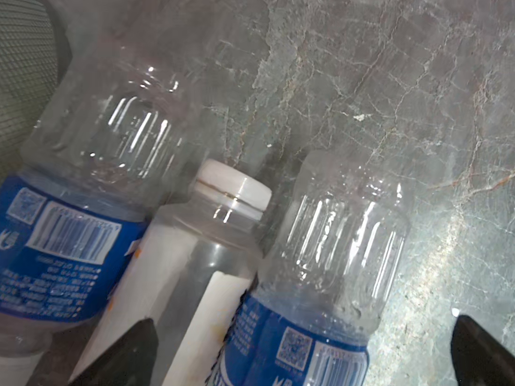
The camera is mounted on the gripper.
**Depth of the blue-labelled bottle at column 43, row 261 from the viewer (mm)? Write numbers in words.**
One hundred thirty millimetres.

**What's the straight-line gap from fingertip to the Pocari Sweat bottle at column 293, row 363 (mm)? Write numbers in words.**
Thirty-seven millimetres.

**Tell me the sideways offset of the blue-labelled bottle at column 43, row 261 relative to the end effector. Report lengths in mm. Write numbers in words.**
One hundred six millimetres to the left.

